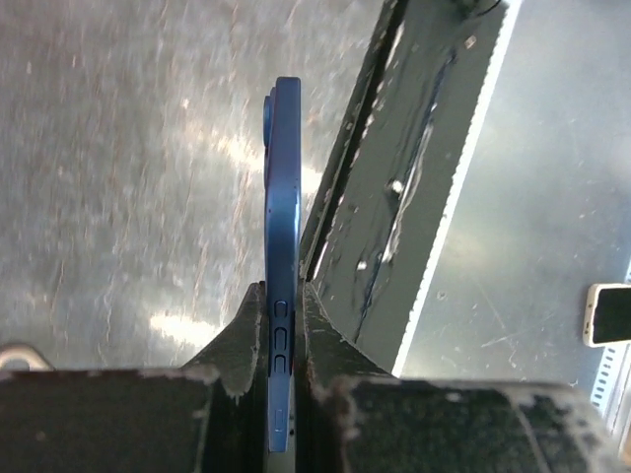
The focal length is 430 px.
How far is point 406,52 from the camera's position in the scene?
1.283 ft

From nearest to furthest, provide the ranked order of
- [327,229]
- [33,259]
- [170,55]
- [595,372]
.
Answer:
[33,259], [170,55], [327,229], [595,372]

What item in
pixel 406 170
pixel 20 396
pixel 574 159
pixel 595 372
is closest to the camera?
pixel 20 396

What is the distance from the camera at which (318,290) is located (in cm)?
36.6

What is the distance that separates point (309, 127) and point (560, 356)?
1.431 ft

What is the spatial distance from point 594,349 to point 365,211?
16.31 inches

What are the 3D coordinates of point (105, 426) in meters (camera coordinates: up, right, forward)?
(-0.014, -0.016, 0.031)

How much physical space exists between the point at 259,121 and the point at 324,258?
0.13 meters

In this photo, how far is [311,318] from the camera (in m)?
0.11

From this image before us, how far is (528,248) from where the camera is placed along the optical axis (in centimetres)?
49.7

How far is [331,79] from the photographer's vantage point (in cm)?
35.6

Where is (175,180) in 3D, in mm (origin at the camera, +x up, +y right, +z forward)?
(40, -101, 300)

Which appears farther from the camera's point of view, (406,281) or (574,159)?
(574,159)

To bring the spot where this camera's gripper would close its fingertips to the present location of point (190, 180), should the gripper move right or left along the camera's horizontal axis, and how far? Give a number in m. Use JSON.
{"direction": "left", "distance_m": 0.080}

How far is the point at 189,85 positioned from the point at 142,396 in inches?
11.93

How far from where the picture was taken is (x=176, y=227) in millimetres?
303

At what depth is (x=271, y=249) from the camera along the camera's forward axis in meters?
0.10

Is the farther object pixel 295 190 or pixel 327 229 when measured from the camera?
pixel 327 229

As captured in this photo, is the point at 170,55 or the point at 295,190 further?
the point at 170,55

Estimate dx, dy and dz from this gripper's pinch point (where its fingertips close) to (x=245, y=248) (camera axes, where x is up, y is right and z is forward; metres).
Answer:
(0.009, -0.044, 0.182)

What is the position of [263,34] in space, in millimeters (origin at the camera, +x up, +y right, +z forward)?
(155, -40, 323)

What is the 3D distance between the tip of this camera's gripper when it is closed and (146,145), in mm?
193

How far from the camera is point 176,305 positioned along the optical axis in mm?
308

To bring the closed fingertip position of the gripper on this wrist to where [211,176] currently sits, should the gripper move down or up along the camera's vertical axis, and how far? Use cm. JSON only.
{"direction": "up", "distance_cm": 6.3}

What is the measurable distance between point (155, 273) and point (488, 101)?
0.36 meters

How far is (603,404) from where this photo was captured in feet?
1.99

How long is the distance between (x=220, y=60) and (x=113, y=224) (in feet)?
0.46
